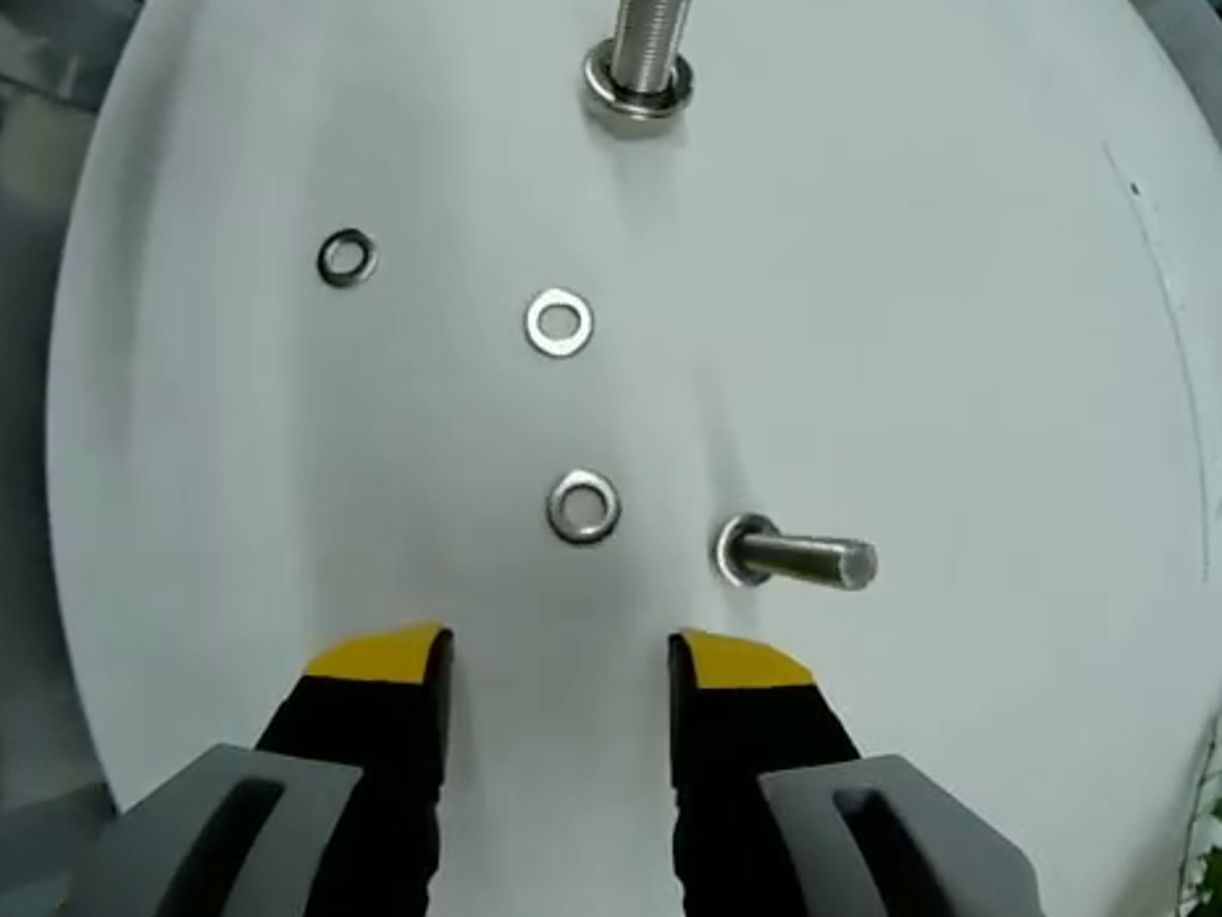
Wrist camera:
Prompt: How far off is the tall silver metal bolt at x=637, y=72 from whoever took this picture? A rough figure will do.
Response: 6 inches

Prompt: is the washer at x=555, y=300 thinner than 1.7 inches across
Response: yes

